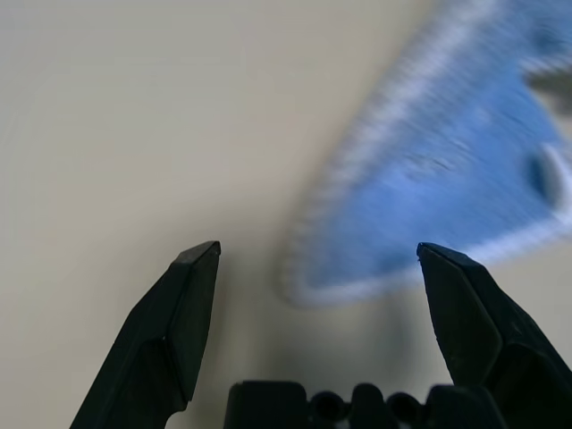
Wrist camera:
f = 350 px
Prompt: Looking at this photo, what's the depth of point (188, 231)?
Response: ~15.9cm

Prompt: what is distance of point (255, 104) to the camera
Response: ~19.7cm

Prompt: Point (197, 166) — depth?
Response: ~17.6cm

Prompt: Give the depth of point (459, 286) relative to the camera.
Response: ~9.2cm

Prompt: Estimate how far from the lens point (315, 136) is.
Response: ~18.6cm

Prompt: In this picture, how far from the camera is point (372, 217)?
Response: ~16.4cm

